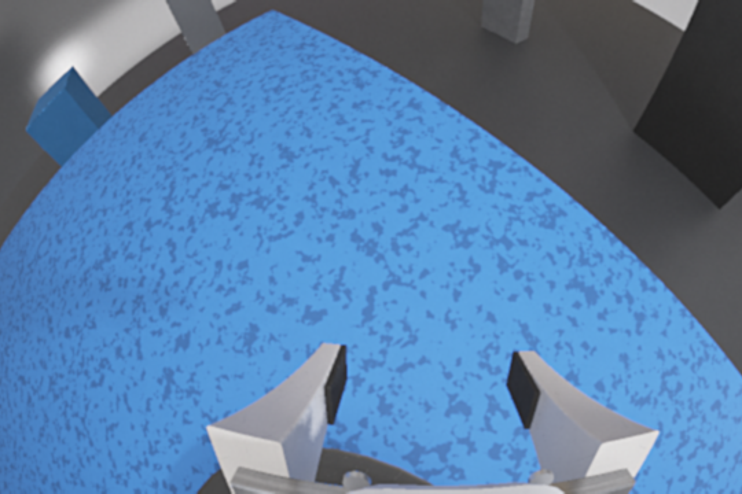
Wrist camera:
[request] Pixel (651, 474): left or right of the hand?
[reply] Right
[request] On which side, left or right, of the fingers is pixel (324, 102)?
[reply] Left
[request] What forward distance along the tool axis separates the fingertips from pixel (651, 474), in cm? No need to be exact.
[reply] 3cm
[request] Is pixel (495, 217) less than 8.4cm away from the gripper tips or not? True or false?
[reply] False
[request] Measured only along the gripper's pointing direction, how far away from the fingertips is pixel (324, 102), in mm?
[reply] 287mm
